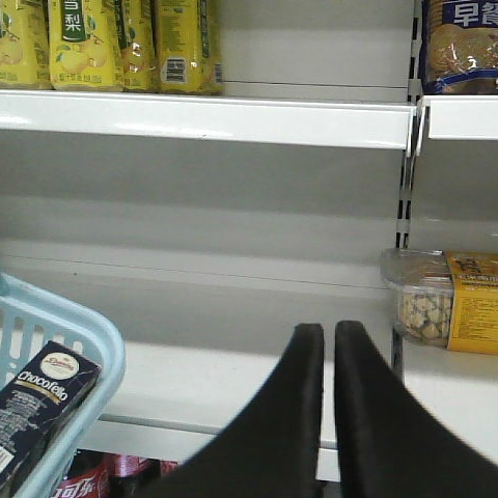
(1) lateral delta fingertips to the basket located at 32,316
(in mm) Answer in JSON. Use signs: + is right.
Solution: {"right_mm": -226}
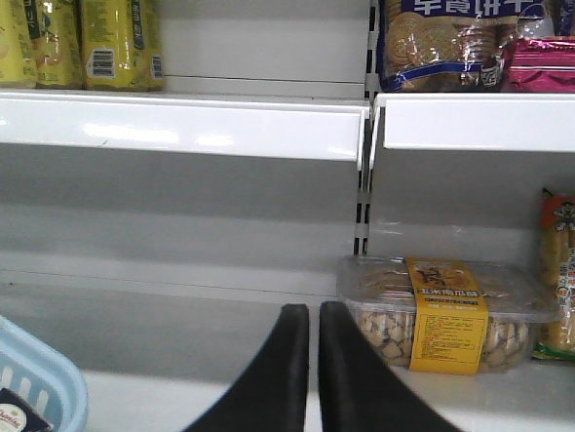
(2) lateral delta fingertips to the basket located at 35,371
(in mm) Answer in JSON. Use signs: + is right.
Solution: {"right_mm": -193}
